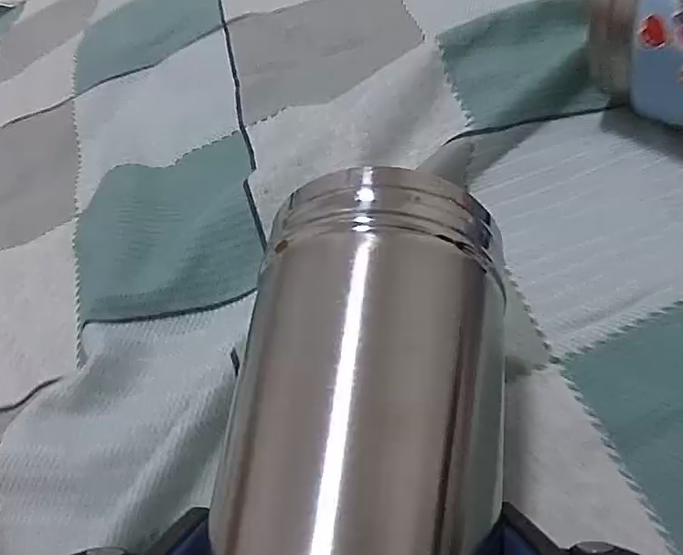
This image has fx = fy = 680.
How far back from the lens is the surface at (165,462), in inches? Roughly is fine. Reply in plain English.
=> In camera coordinates, the surface at (165,462) has a depth of 8 inches.
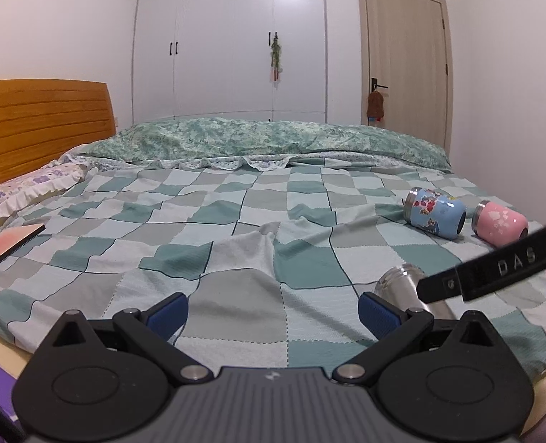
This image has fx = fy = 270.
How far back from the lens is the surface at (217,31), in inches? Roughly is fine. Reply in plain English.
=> In camera coordinates, the surface at (217,31) has a depth of 71 inches.
